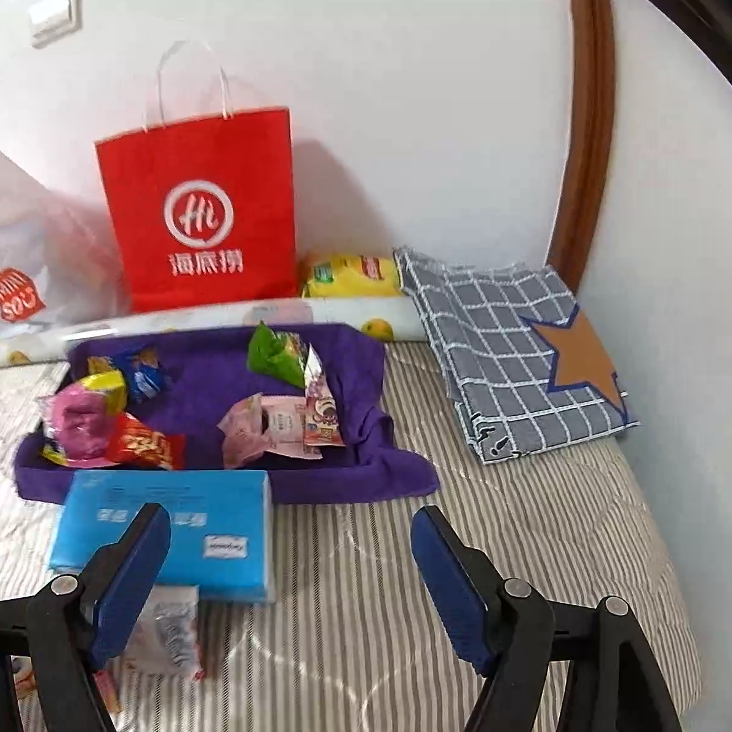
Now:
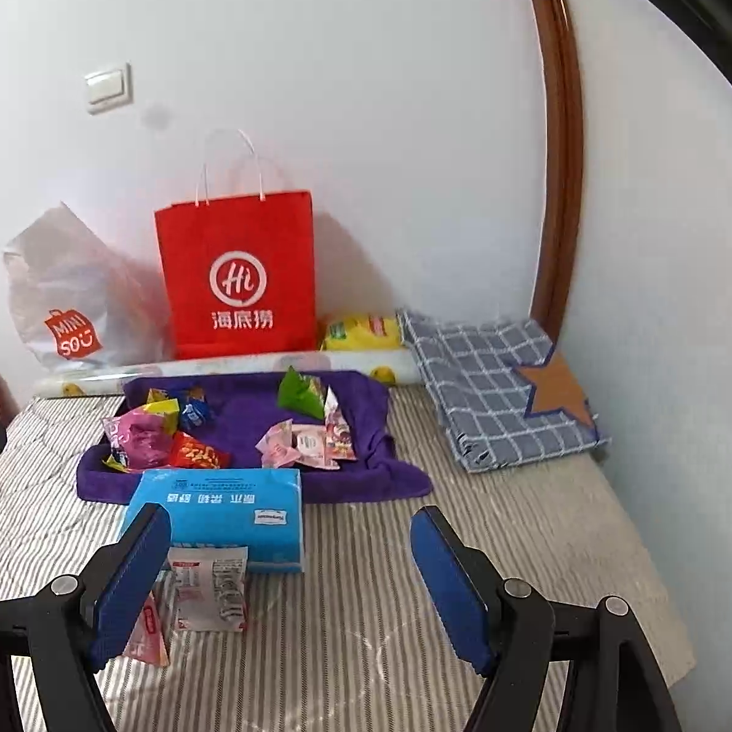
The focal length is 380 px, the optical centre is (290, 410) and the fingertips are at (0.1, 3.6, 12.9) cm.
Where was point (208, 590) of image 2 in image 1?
[153, 637]
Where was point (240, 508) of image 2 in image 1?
[187, 533]
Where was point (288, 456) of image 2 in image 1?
[255, 445]
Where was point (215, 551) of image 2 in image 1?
[158, 589]
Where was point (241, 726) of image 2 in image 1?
out of view
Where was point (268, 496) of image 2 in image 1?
[223, 516]
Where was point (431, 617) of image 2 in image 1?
[429, 659]
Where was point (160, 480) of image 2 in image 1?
[92, 487]
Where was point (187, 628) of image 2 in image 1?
[138, 670]
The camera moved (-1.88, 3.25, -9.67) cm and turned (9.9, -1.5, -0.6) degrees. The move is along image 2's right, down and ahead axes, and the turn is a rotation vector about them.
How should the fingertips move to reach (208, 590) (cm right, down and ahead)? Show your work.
Same point in image 1: (153, 637)
Lens distortion: too large to triangulate
Depth by eye ~ 26.7 cm
Right of the camera ~ -6.4 cm
Down from the camera ~ 14.0 cm
Offset = (right, down, depth) - fingertips = (-6.4, 14.0, 26.7) - (0.1, 3.6, 12.9) = (-6.5, 10.4, 13.8) cm
Between the fingers? no
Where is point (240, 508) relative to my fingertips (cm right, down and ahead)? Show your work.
Same point in image 1: (187, 533)
Lens distortion: small
With the camera's turn undone = (187, 533) rotated by (-9.9, 1.5, 0.6) degrees = (189, 608)
Disparity in y = 608 - 508 = 100 px
Pixels from centre = 608 - 410 = 198 px
Depth = (focal length * move down - pixels from centre * move ahead) / disparity = (380 * 3.25 - 198 * (-9.67)) / 100 = (1235 - (-1914.66)) / 100 = 3149.66 / 100 = 31.5 cm
Right of the camera ~ -4.3 cm
Down from the camera ~ 8.4 cm
Offset = (right, down, depth) - fingertips = (-4.3, 8.4, 31.5) - (0.1, 3.6, 12.9) = (-4.4, 4.8, 18.6) cm
Between the fingers? no
